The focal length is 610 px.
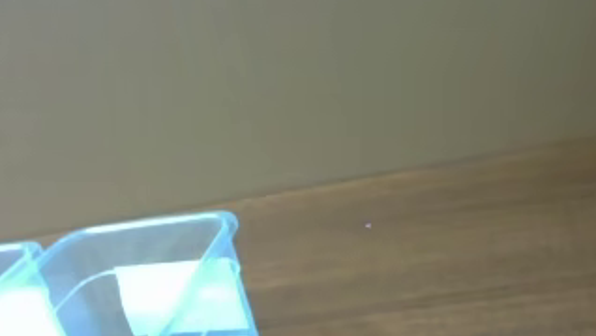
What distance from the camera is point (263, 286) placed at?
496 millimetres

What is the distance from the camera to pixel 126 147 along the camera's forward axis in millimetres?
654

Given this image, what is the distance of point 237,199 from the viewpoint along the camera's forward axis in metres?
0.662

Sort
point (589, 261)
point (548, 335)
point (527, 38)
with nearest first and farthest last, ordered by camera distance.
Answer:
point (548, 335), point (589, 261), point (527, 38)

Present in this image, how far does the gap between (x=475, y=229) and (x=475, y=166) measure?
12.2 centimetres

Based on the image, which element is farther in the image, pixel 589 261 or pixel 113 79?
pixel 113 79

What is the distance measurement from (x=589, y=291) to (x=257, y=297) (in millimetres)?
247

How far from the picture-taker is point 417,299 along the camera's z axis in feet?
1.389

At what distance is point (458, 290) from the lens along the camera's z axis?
1.381ft

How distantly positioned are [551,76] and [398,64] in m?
0.148

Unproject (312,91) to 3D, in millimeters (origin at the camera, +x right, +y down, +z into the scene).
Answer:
(16, -74, 596)

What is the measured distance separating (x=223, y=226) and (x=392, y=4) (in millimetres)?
281

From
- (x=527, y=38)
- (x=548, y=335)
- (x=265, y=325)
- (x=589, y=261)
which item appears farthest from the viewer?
(x=527, y=38)

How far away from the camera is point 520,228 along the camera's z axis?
469 millimetres

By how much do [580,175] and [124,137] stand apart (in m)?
0.447

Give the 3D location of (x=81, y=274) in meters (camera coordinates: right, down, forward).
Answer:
(-0.143, 0.072, 0.436)

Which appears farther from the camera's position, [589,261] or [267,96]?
[267,96]

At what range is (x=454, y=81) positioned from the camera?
1.867 ft

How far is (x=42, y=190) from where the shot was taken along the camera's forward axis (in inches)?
27.24

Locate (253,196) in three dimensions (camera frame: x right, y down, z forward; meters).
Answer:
(-0.043, 0.030, 0.657)

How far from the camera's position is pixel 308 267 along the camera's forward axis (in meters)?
0.504

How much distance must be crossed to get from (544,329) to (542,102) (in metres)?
0.277
